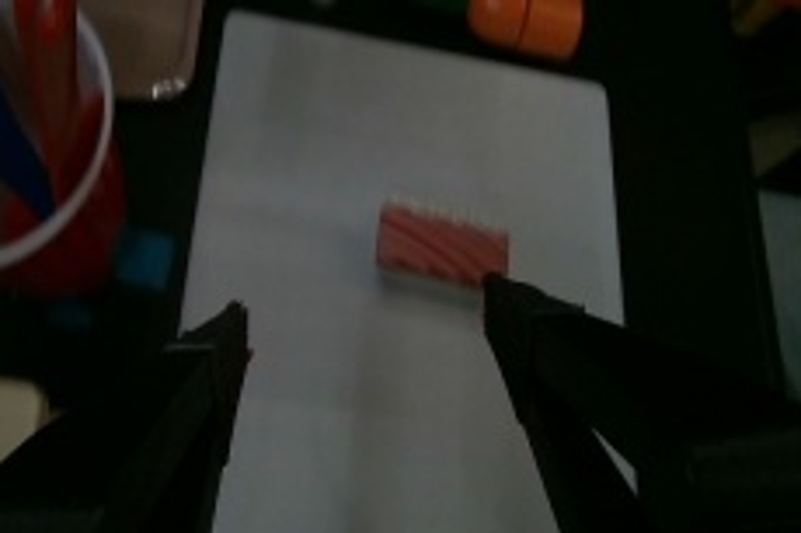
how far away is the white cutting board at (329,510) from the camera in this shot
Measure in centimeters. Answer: 29.4 centimeters
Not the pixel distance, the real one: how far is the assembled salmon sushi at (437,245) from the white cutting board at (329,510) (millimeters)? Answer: 122 millimeters
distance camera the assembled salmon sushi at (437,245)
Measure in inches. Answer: 11.7 inches
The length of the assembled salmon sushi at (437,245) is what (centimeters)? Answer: 7.3 centimeters
